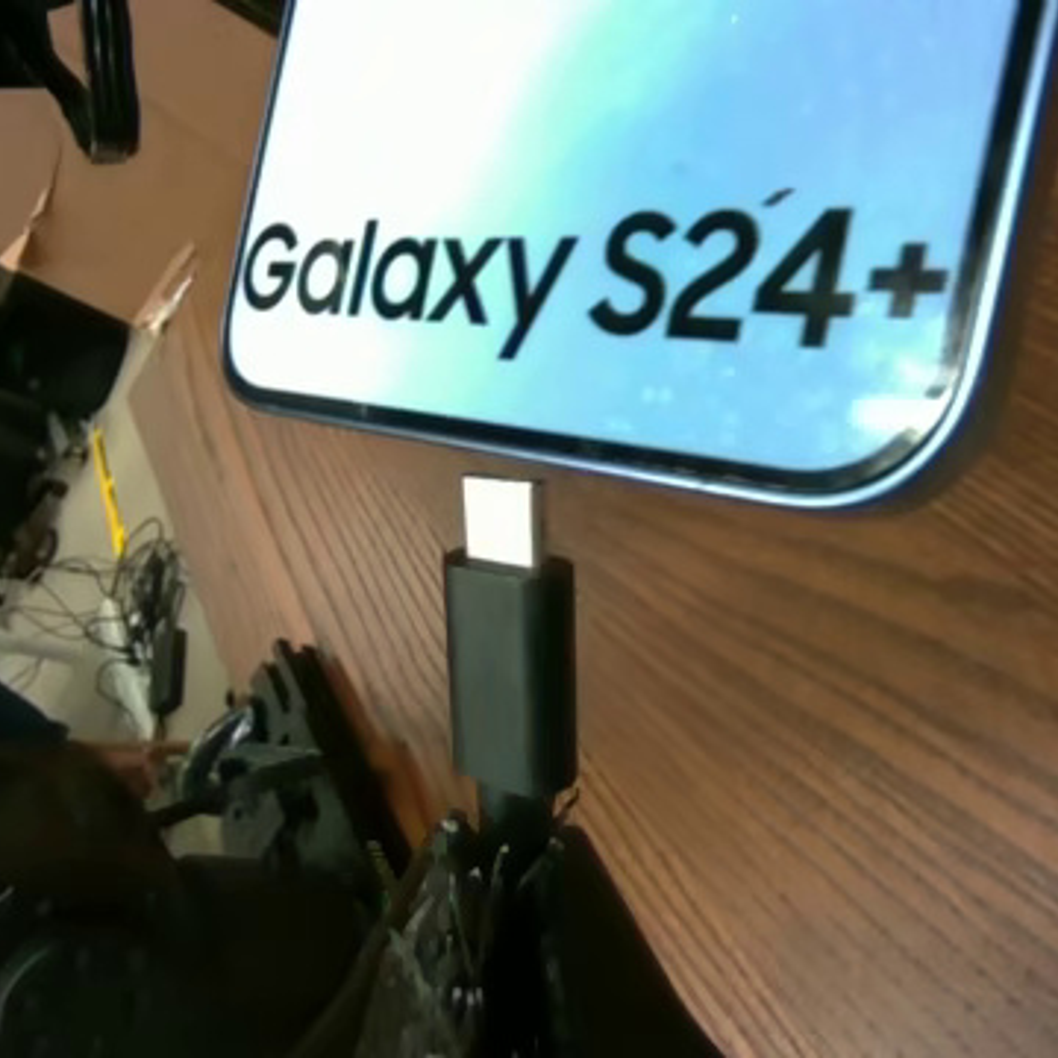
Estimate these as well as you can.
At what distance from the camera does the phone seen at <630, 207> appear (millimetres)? ~67 millimetres
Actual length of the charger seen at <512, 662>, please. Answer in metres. ~0.029 metres
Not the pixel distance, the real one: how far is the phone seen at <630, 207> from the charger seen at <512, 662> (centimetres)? ~4.2 centimetres
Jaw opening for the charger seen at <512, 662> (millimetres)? ~12 millimetres
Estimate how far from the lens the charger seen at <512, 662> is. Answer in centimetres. ~8.8 centimetres
